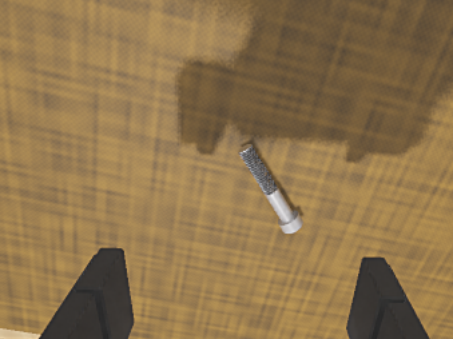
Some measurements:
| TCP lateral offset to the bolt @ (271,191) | Right by 1.2 centimetres |
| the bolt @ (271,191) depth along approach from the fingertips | 8.6 centimetres |
